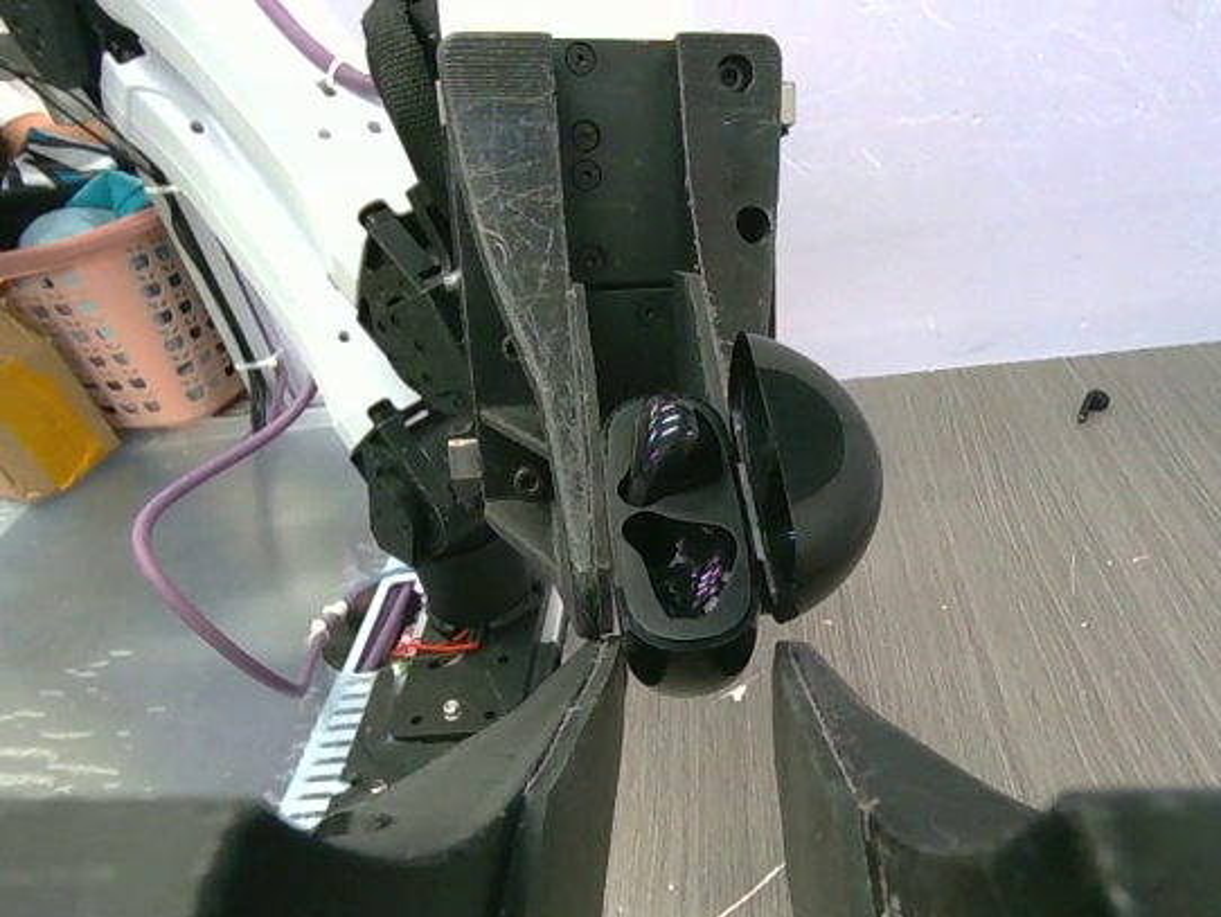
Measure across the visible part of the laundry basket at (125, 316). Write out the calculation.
True size ≈ 16.6 cm
Edges: (71, 238), (166, 427)
Size in pixels = √((166 - 71)² + (427 - 238)²) = 212 px
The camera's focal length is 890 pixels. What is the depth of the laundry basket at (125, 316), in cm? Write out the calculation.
Depth = focal length × true size / size in pixels = 890 × 16.6 / 212 = 69.7 cm
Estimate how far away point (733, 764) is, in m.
0.430
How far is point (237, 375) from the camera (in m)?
0.786
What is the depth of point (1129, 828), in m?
0.033
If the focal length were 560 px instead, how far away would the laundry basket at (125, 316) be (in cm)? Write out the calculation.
Depth = focal length × true size / size in pixels = 560 × 16.6 / 212 = 43.8 cm
